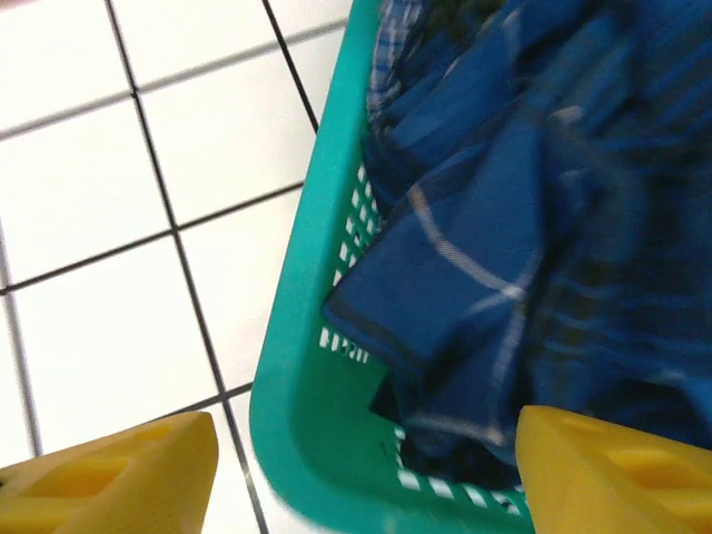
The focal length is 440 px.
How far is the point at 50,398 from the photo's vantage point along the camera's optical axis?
0.233 metres

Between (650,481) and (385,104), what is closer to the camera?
(650,481)

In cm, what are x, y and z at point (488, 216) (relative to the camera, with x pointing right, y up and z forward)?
(3.5, 1.5, 11.6)

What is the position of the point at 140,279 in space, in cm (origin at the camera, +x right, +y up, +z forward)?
(-12.2, -0.5, 24.9)

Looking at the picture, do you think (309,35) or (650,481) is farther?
(309,35)

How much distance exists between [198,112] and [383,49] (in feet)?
0.560

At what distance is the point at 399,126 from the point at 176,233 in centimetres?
16.9

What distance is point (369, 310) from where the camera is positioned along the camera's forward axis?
0.134m

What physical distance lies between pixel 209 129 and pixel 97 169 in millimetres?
72

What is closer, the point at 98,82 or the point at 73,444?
the point at 73,444

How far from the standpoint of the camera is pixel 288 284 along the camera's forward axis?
140 millimetres

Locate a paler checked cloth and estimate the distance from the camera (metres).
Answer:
(389, 56), 0.144 metres

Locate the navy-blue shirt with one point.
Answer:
(501, 256)

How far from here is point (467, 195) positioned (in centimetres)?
11.9

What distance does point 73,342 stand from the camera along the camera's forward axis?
0.789 feet

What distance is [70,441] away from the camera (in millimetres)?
228

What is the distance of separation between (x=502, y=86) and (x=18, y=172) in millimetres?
285

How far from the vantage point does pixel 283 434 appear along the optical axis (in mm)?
130

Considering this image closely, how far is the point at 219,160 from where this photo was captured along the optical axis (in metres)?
0.266

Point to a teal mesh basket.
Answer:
[295,378]
